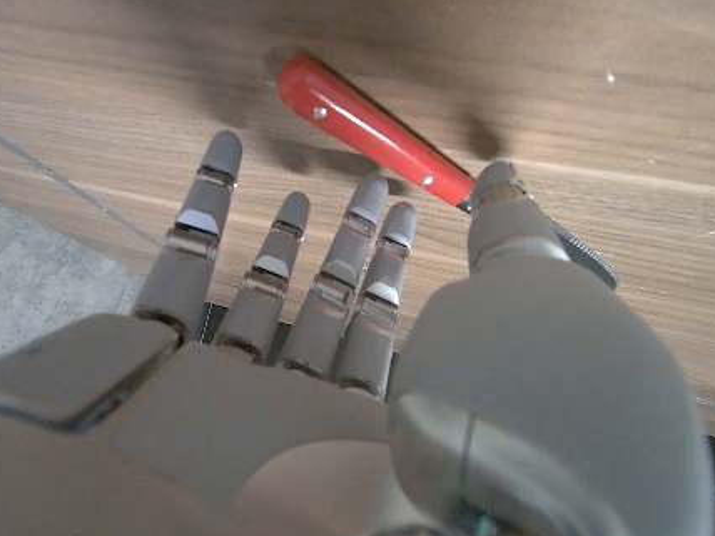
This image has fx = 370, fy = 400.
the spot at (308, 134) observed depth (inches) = 7
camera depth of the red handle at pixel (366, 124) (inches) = 5
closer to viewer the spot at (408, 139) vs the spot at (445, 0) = spot at (445, 0)
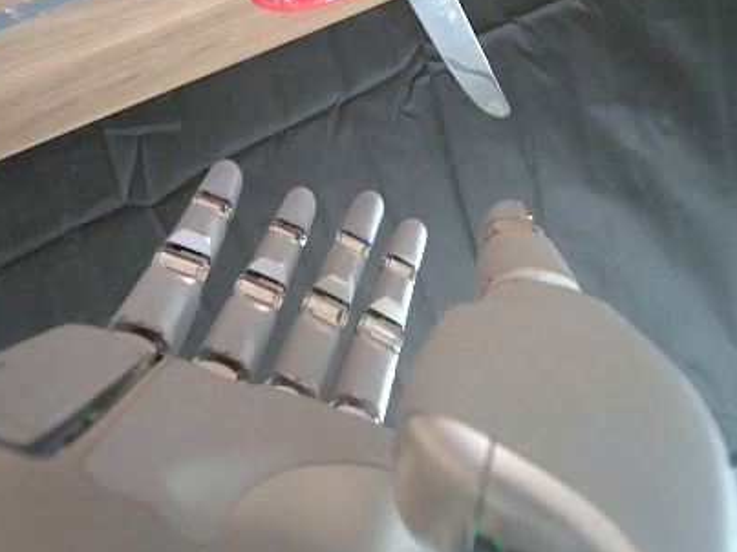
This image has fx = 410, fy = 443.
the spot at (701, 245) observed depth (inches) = 27
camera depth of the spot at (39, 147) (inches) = 18
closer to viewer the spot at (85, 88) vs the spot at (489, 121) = spot at (85, 88)
